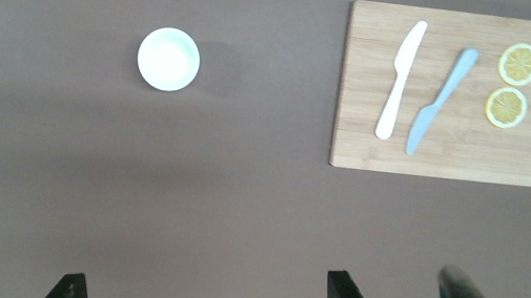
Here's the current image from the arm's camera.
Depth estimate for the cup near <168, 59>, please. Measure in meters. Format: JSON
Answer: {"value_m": 0.526}
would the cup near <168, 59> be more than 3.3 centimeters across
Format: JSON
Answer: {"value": true}
